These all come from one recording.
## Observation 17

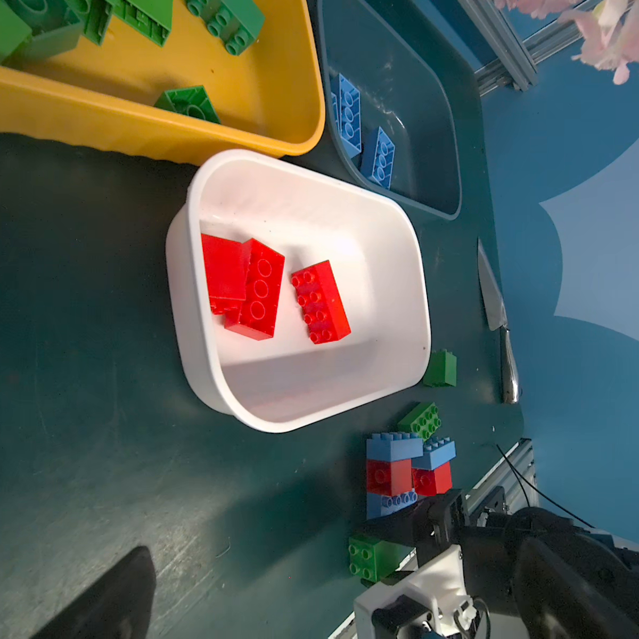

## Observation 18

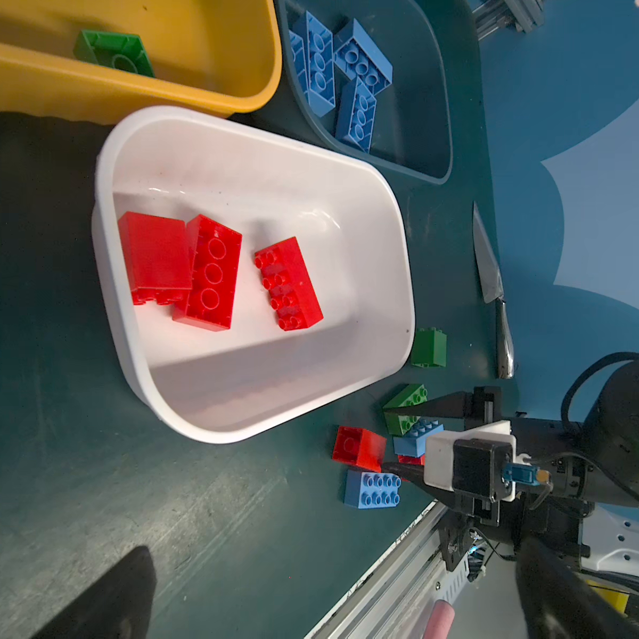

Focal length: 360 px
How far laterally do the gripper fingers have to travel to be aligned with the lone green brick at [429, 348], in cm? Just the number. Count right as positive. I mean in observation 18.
+11.8
